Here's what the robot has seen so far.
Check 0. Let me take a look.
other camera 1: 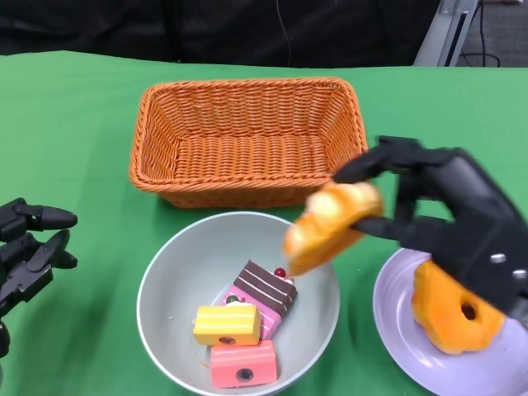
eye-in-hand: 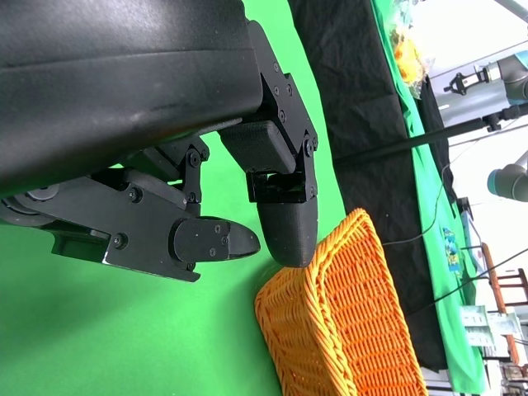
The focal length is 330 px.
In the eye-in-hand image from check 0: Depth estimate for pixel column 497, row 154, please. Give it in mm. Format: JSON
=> {"result_mm": 1600}
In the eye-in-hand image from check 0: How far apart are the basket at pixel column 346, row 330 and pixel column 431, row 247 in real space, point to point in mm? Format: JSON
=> {"result_mm": 484}
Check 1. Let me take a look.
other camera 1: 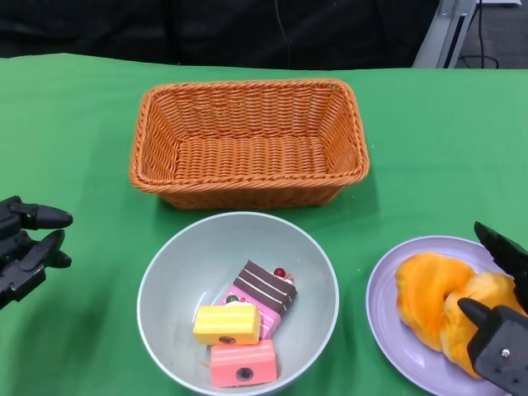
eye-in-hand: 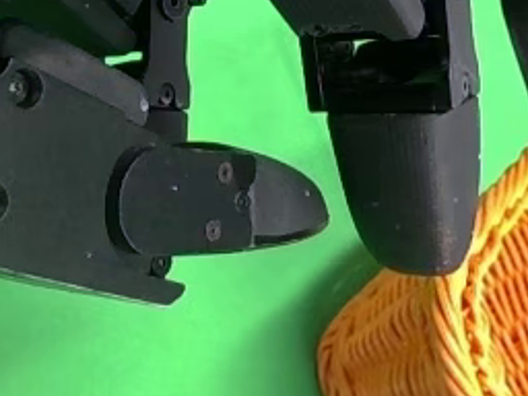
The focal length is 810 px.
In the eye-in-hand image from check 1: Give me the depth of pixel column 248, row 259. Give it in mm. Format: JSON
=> {"result_mm": 301}
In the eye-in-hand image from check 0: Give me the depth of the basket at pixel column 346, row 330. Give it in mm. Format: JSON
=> {"result_mm": 398}
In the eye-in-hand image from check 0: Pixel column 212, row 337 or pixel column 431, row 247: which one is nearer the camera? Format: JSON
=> {"result": "pixel column 212, row 337"}
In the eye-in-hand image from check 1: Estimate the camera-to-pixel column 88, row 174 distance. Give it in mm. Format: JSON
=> {"result_mm": 97}
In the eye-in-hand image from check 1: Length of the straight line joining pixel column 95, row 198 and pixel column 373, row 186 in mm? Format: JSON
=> {"result_mm": 51}
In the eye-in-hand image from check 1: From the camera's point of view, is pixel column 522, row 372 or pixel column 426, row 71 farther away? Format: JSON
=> {"result": "pixel column 522, row 372"}
